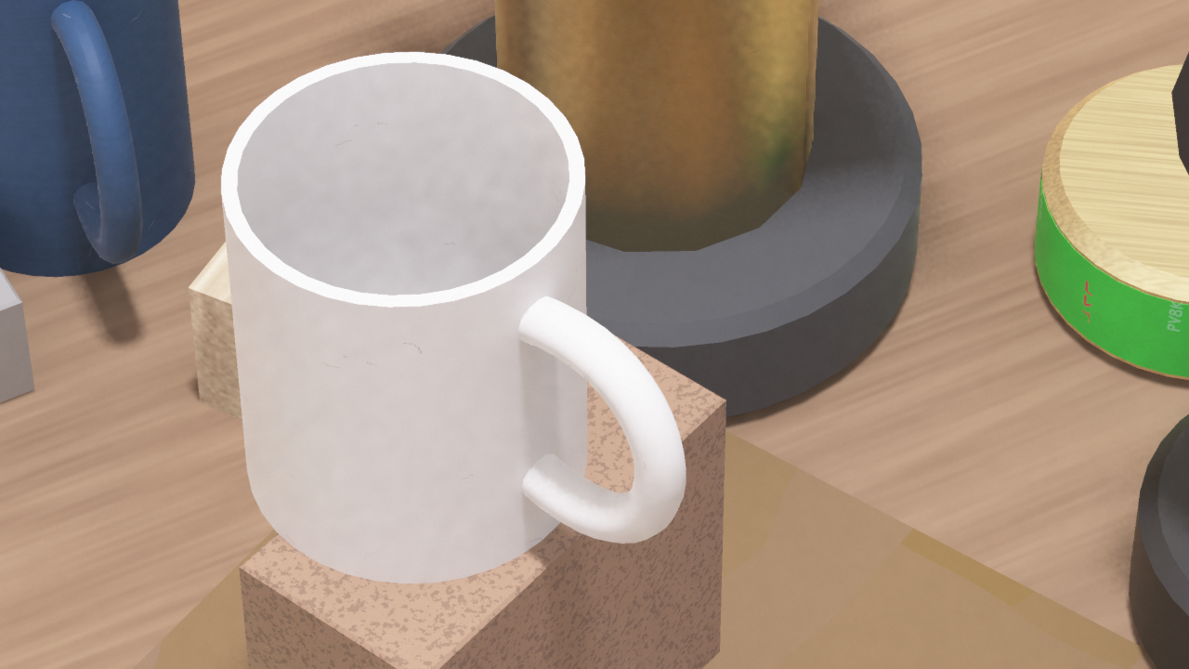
* **farther from camera (the mug at (437, 379) vs point (1035, 560)):** point (1035, 560)
* **farther from camera (point (1156, 295) vs point (378, 277)):** point (1156, 295)
* **farther from camera (point (200, 255) vs point (573, 491)):** point (200, 255)
* **distance point (1035, 560) to the mug at (437, 379) (millimeters):** 247
* **point (679, 55) distance to camera (millimeters):** 1013
* **lens-to-point (79, 526) distance (millimeters):** 1047
